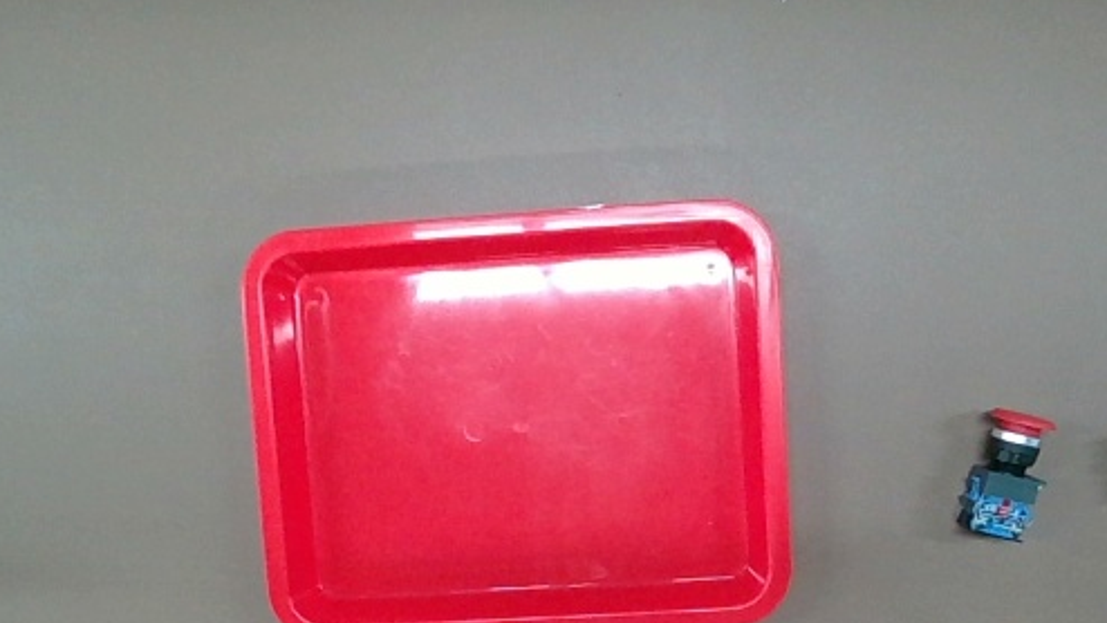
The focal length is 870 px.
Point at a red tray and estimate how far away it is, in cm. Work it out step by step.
Pixel: (521, 433)
Edge pixels: (255, 442), (783, 409)
Span in pixels = sqrt((783 - 255)**2 + (442 - 409)**2) = 529 px
Physical span ~ 32.9 cm
Depth = focal length * physical span / span in pixels = 870 * 32.9 / 529 = 54.1 cm
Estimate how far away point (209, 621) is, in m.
0.590
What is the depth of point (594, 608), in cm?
55.2
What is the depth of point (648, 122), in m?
0.547
